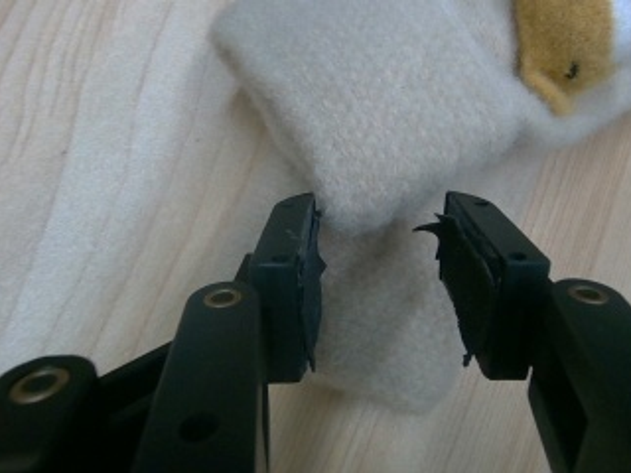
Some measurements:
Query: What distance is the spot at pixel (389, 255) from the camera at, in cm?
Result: 12.0
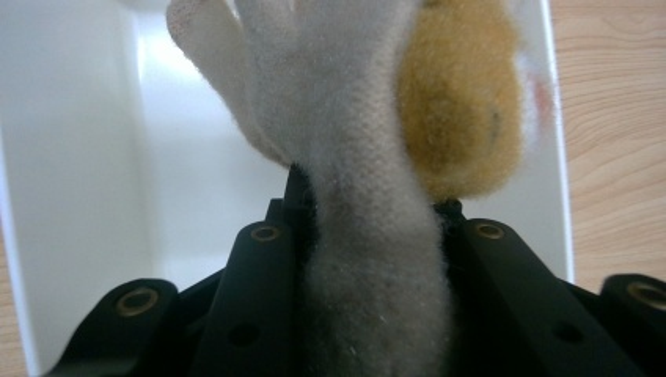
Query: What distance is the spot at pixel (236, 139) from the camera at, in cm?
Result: 20.6
